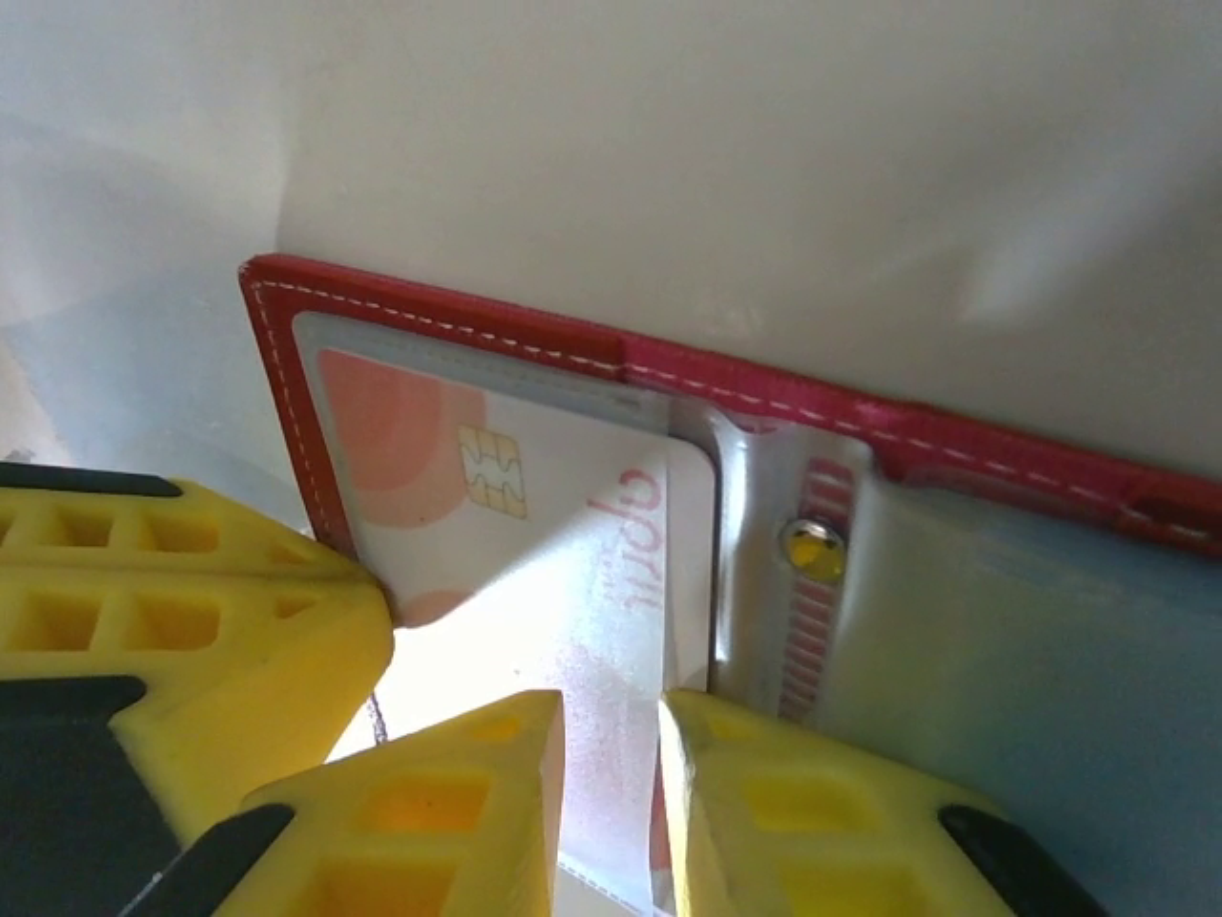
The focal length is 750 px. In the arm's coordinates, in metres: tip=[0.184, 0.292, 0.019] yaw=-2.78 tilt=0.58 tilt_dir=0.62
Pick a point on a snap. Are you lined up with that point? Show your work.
Snap: pixel (812, 551)
Where the gripper would land: (636, 702)
Error right in the image ~ 0.018 m
Error up in the image ~ 0.035 m
Image right, in the arm's axes = (cos(yaw), sin(yaw)) = (cos(-2.78), sin(-2.78)) = (-0.935, -0.354)
Image up, in the arm's axes = (-sin(yaw), cos(yaw)) = (0.354, -0.935)
Move = error right * image right + error up * image up = 0.018 * (-0.935, -0.354) + 0.035 * (0.354, -0.935) = (-0.004, -0.039) m
Target = tip + move = (0.184, 0.292) + (-0.004, -0.039) = (0.180, 0.253) m
Length of the move = sqrt((-0.004)**2 + (-0.039)**2) = 0.039 m
Lined up (within 0.02 m)? 0.039 >= 0.02, so no
